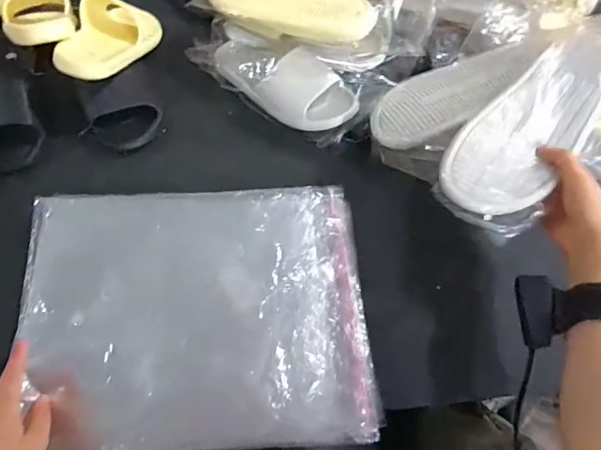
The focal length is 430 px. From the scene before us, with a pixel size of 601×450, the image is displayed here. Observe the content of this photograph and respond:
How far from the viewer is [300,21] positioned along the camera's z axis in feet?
2.042

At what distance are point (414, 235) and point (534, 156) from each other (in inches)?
6.84

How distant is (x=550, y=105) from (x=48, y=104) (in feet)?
2.125

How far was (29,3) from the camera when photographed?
62.0 centimetres

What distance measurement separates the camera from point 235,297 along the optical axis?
504 mm

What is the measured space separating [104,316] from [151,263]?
7.8 cm

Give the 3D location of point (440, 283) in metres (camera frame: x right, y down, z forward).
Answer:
(0.176, 0.074, 0.539)

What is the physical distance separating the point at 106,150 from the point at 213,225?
0.215m

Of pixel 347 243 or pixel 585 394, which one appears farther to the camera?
pixel 347 243

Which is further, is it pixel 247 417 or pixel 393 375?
pixel 393 375

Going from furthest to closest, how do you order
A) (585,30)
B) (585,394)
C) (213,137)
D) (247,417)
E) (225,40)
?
1. (225,40)
2. (213,137)
3. (585,30)
4. (247,417)
5. (585,394)

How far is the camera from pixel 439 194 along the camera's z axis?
477 mm

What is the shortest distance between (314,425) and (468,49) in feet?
1.790

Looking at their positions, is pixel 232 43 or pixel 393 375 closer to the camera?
pixel 393 375

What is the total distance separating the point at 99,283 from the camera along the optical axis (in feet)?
1.643

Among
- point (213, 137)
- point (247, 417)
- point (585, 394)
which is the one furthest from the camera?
point (213, 137)

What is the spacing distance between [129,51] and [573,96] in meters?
0.595

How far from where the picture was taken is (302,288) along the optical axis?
0.516 meters

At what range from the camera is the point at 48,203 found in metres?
0.529

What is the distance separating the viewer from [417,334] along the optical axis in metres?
0.519

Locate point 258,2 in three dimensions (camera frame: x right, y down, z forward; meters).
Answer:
(-0.064, -0.336, 0.638)

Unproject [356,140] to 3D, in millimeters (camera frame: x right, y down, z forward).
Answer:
(80, -122, 616)

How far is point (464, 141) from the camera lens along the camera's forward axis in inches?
18.60
